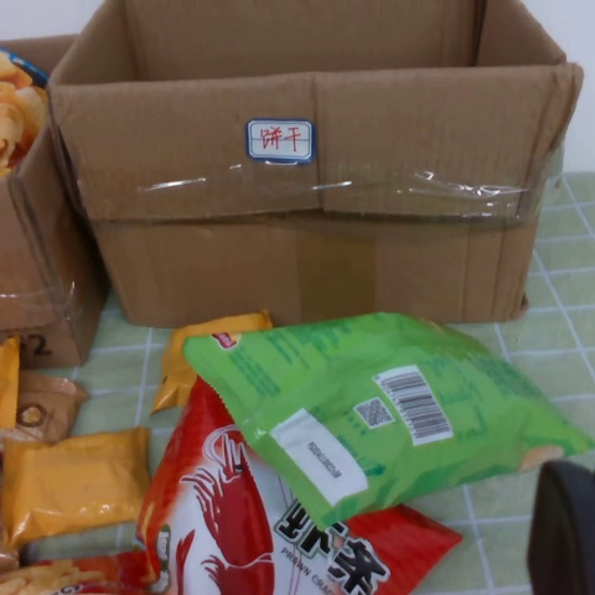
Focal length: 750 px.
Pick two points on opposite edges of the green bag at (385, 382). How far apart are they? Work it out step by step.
Physical size ≈ 9.4 cm
Endpoints: (365, 315), (418, 494)
Size in the image = √((418 - 365)² + (494 - 315)²) = 187 px
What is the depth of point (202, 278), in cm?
49.4
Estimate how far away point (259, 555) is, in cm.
31.6
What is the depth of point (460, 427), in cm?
35.4
